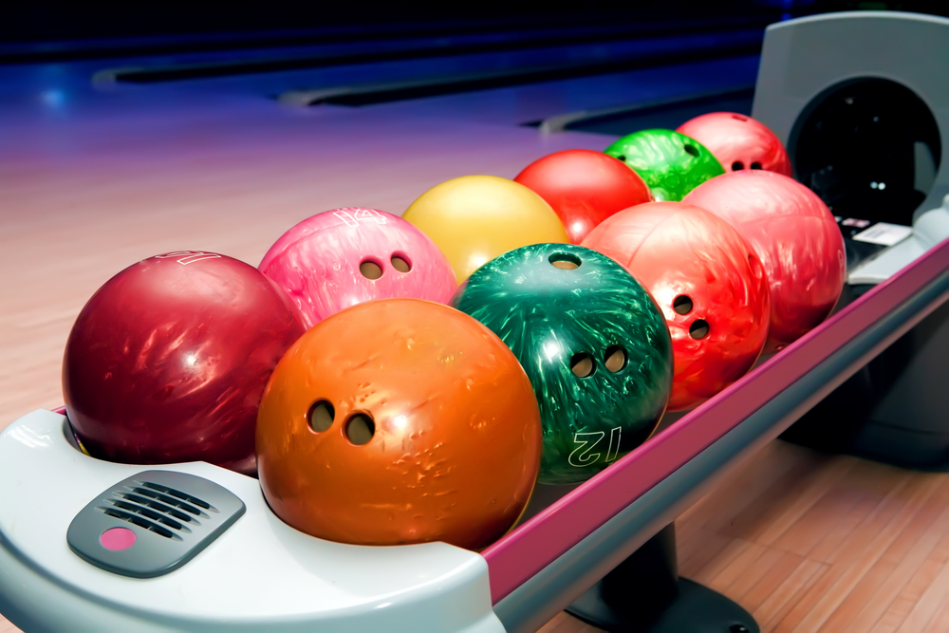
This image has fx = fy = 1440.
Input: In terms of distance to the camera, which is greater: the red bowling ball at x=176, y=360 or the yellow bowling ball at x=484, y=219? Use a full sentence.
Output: Out of the red bowling ball at x=176, y=360 and the yellow bowling ball at x=484, y=219, the one further from the camera is the yellow bowling ball.
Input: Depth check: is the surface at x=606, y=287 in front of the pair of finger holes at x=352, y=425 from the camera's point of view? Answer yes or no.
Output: no
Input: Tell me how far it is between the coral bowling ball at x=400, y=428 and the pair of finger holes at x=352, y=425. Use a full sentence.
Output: A string stretched from the coral bowling ball at x=400, y=428 to the pair of finger holes at x=352, y=425 would measure 0.04 m.
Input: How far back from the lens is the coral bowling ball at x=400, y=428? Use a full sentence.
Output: In camera coordinates, the coral bowling ball at x=400, y=428 has a depth of 1.16 m.
